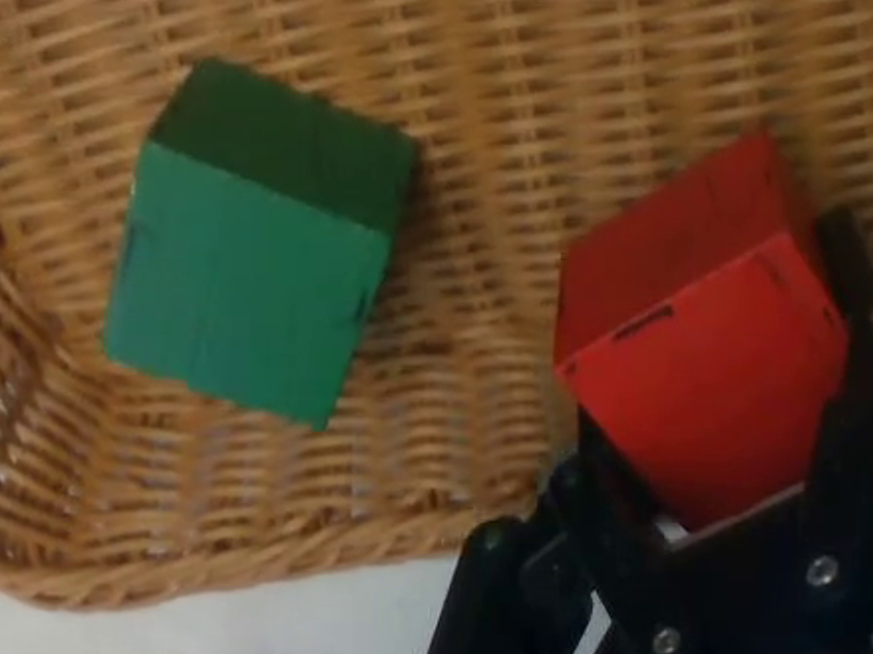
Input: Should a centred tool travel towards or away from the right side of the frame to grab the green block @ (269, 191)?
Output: Away from
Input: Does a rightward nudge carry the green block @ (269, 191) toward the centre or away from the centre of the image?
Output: Toward the centre
